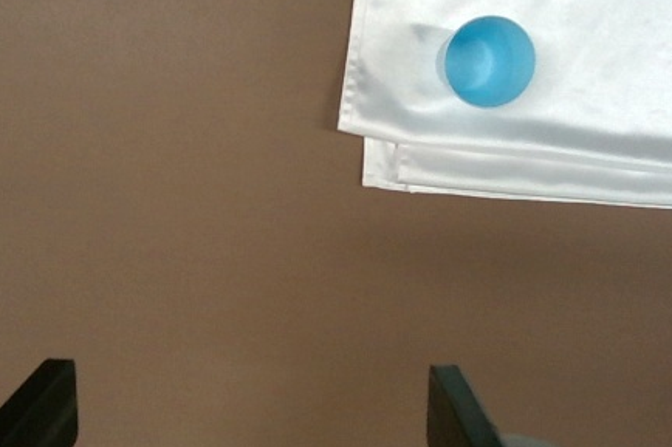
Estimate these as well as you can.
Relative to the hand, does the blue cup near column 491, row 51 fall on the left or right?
right

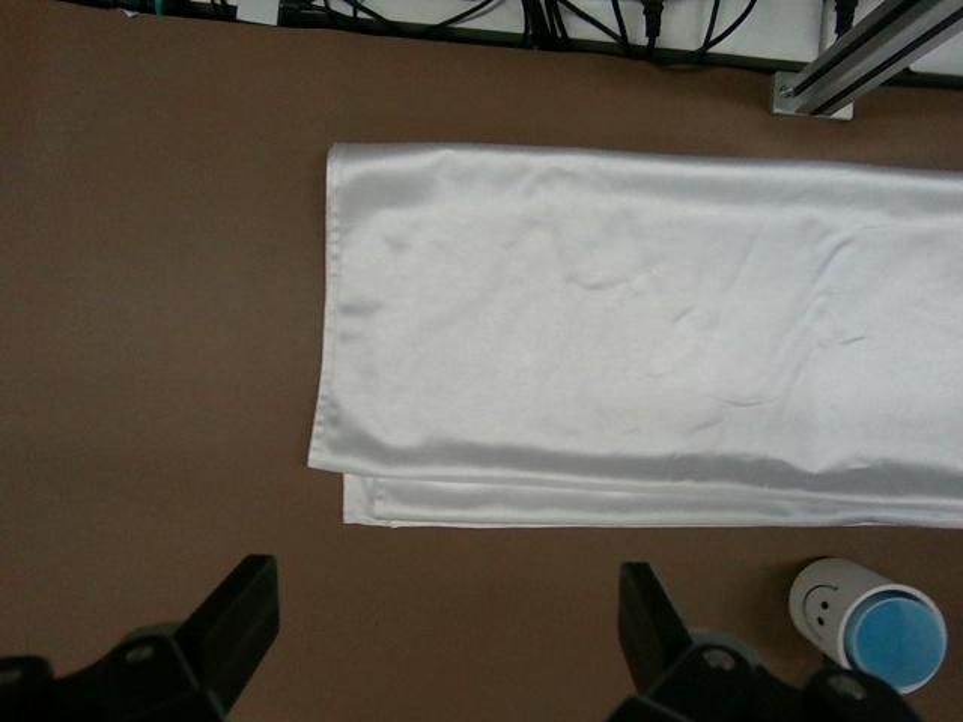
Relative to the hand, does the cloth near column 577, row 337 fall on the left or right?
right

